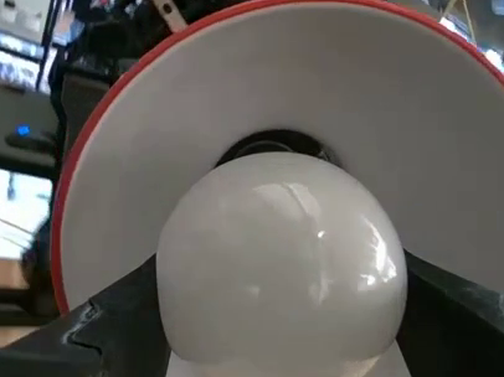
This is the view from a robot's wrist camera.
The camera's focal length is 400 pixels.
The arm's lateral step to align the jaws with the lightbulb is 0.4 cm left.
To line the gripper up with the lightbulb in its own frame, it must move 1.8 cm up.
